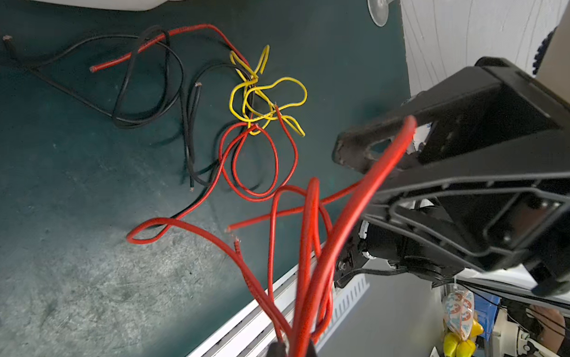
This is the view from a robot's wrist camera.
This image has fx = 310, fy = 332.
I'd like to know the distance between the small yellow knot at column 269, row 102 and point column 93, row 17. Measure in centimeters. 17.5 centimeters
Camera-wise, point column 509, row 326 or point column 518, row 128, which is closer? Point column 518, row 128
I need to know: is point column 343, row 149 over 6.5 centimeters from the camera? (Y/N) Y
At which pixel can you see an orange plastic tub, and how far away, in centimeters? Can't see any orange plastic tub
